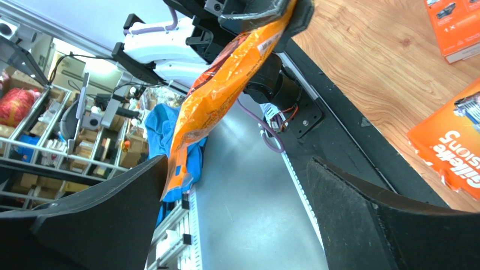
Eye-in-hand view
Going 7.2 cm along the direction the fingers point: short of the narrow orange razor bag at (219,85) still? Reply YES or NO.

NO.

lateral delta fingertips to the orange box at (454,14)

27.6 cm to the right.

Is my end effector aligned on the narrow orange razor bag inside 2 cm? Reply YES or NO.

NO.

How much more must the gripper move forward for its fingers to be level with the orange box at (454,14)?

23.0 cm.

